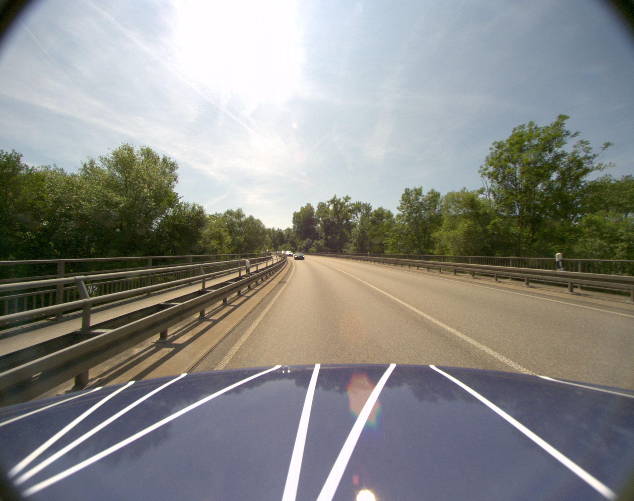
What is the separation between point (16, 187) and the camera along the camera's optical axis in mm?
14907

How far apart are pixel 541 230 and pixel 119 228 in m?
33.3

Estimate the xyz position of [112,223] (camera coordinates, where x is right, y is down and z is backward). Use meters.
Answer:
(-18.16, -2.62, -19.64)

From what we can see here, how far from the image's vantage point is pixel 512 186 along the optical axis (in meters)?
15.4

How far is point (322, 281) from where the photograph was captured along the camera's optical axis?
12.6 meters

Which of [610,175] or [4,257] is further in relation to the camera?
[610,175]

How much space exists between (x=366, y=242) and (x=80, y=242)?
60431mm

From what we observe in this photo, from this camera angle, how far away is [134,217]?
1754cm

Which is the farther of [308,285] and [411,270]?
[411,270]

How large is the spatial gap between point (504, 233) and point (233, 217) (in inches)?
2044

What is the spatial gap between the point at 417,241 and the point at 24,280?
3925 centimetres

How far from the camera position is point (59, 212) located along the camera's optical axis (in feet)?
52.2

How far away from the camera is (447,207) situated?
19644mm

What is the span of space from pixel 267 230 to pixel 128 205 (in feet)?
145

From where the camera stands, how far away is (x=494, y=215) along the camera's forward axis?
50.9 feet

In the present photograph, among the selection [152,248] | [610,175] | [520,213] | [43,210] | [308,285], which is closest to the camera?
[308,285]

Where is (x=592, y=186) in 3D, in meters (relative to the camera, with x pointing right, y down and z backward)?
(60.27, -14.59, -48.95)

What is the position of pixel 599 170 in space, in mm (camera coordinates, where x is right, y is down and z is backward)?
(59851, -17605, -47321)

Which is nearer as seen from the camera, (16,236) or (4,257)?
(4,257)

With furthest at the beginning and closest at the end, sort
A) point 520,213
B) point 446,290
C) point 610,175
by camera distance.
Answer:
point 610,175, point 520,213, point 446,290

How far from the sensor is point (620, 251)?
1454cm

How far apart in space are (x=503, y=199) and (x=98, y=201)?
28624 mm

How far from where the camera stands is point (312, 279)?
1358 cm
